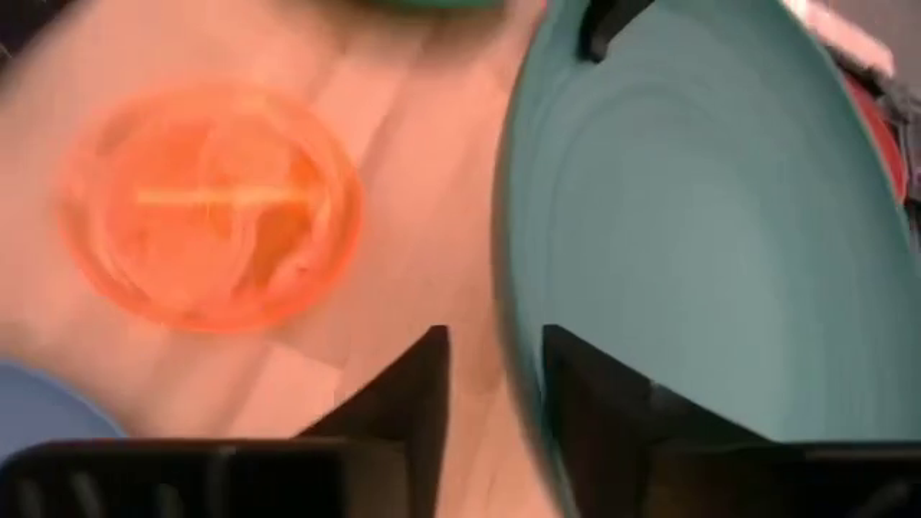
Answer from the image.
**Which way, and how far, should the hand shift sideways to be centered on the teal plate at (705, 236)? Use mm. Format: JSON Use signs: + is right.**
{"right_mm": 85}

**how far forward must the claw go to be level with the teal plate at (705, 236)
Use mm. Format: JSON**
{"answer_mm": 77}

**How far are the tips of the gripper jaws from the small translucent orange plate at (209, 200)? Use mm. Format: JSON**
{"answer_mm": 243}

